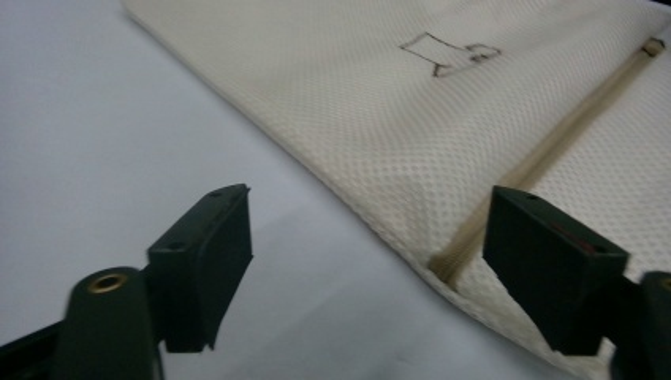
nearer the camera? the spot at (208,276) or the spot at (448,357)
the spot at (208,276)
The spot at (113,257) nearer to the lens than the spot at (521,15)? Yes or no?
yes
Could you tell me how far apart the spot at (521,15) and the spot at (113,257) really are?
13.9 inches
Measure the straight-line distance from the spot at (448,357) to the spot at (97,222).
6.1 inches
